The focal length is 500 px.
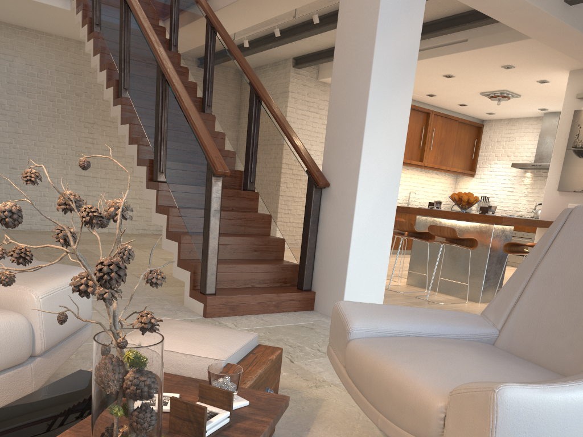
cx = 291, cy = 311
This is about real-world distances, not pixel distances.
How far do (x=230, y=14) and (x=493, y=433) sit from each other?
5.95 m

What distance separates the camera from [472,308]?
4.96 metres

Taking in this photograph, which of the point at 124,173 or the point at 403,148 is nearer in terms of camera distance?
the point at 403,148

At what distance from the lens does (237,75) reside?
4832 millimetres

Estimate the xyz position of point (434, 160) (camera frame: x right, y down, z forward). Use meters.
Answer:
(2.82, -2.96, 9.76)

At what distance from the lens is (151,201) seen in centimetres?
869

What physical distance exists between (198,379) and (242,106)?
4010 mm

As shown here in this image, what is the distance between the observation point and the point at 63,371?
93.8 inches

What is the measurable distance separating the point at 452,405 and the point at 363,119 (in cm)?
279

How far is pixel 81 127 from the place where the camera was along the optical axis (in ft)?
25.5

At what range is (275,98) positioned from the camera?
327 inches

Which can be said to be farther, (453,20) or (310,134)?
(310,134)

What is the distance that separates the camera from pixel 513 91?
774 centimetres

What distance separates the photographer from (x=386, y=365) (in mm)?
1643

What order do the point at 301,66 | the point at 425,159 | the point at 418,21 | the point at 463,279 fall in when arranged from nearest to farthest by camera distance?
the point at 418,21
the point at 463,279
the point at 301,66
the point at 425,159

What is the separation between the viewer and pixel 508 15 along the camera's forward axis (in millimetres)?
4619

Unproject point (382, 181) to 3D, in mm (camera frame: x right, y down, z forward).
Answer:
(695, -990, 3800)

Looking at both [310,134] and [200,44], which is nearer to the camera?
[200,44]

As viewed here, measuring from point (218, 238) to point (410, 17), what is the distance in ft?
6.92

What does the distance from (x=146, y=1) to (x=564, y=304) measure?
22.3 feet

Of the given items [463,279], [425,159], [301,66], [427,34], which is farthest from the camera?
[425,159]

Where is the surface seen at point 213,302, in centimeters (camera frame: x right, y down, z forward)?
(-56, -6, 359)

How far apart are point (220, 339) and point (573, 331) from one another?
1.24 meters
